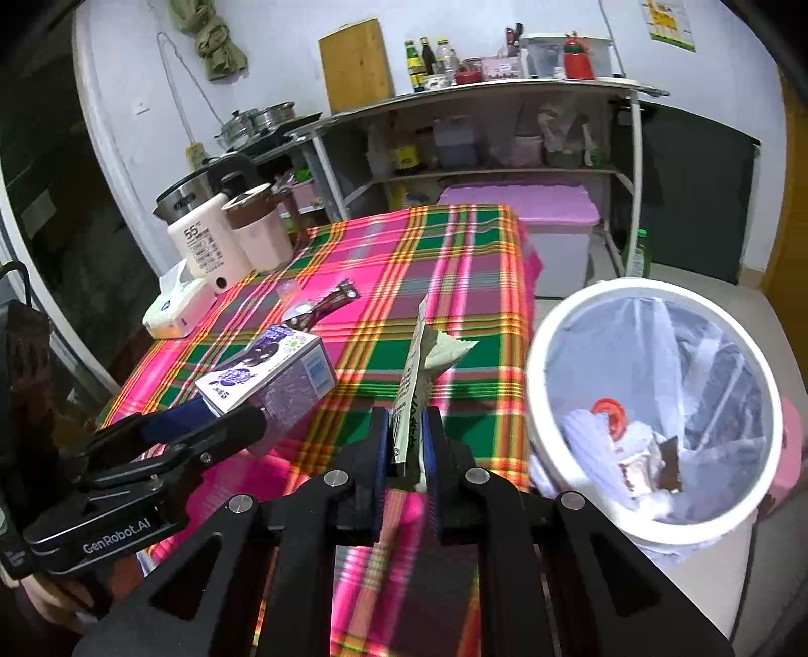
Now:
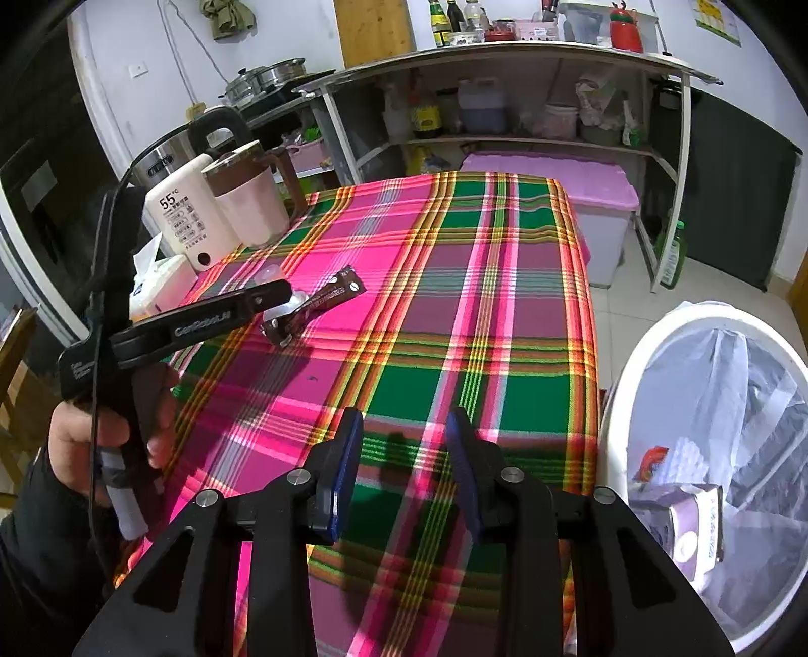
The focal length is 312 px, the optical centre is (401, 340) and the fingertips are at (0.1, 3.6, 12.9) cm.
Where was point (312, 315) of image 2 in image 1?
[321, 315]
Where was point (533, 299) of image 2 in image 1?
[479, 291]
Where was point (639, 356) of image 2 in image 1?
[554, 319]
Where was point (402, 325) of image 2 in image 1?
[387, 316]
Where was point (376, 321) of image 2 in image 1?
[369, 315]
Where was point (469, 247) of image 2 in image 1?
[436, 262]
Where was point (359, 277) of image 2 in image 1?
[355, 287]
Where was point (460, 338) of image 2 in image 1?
[427, 320]
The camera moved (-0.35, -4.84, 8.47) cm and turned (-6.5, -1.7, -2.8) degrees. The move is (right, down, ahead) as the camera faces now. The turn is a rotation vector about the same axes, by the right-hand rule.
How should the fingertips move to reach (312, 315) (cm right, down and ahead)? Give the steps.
In image 1: (321, 315)
Lens distortion: small
Corrected for the turn = (321, 315) rotated by (6.5, 1.7, 2.8) degrees = (332, 275)
Parallax in y = 275 − 315 = -40 px
Pixels from centre = 275 − 340 = -65 px
Depth = (focal length × move down − pixels from centre × move ahead) ÷ parallax = (312 × (-4.84) − (-65) × 8.47) ÷ (-40) = (-1510.08 − (-550.55)) ÷ (-40) = -959.53 ÷ (-40) = 24.0 cm
Right of the camera ≈ -7.1 cm
Down from the camera ≈ -2.0 cm
Offset = (right, down, depth) − fingertips = (-7.1, -2.0, 24.0) − (0.1, 3.6, 12.9) = (-7.2, -5.6, 11.1) cm
Between the fingers? no
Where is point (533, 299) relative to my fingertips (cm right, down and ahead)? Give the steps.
In image 1: (479, 291)
Lens distortion: small
Corrected for the turn = (479, 291) rotated by (6.5, 1.7, 2.8) degrees = (494, 258)
Parallax in y = 258 − 299 = -41 px
Pixels from centre = 258 − 340 = -82 px
Depth = (focal length × move down − pixels from centre × move ahead) ÷ parallax = (312 × (-4.84) − (-82) × 8.47) ÷ (-41) = (-1510.08 − (-694.54)) ÷ (-41) = -815.54 ÷ (-41) = 19.9 cm
Right of the camera ≈ 9.0 cm
Down from the camera ≈ -2.8 cm
Offset = (right, down, depth) − fingertips = (9.0, -2.8, 19.9) − (0.1, 3.6, 12.9) = (8.9, -6.4, 7.0) cm
Between the fingers? no
